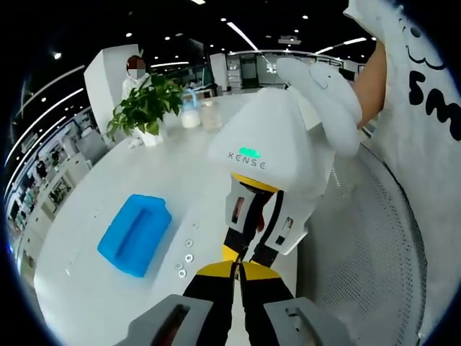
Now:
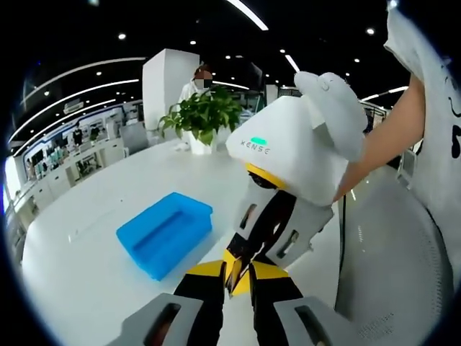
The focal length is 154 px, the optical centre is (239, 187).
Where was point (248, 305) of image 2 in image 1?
hidden
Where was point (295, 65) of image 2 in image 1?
[239, 30]
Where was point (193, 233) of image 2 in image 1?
[155, 226]
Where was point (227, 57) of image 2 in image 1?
[167, 38]
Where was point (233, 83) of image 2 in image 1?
[178, 61]
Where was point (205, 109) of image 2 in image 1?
[144, 102]
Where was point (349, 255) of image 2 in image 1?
hidden
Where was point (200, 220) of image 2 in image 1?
[159, 213]
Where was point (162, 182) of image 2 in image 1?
[124, 185]
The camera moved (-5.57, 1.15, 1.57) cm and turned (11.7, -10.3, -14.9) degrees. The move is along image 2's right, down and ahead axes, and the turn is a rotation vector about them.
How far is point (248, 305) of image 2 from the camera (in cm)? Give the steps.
Same point in image 1: hidden, so can't triangulate
Depth by eye ≈ 17.1 cm
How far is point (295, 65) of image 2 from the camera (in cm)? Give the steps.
Same point in image 1: (239, 30)
Lens distortion: too large to triangulate
Depth by eye ≈ 308.6 cm
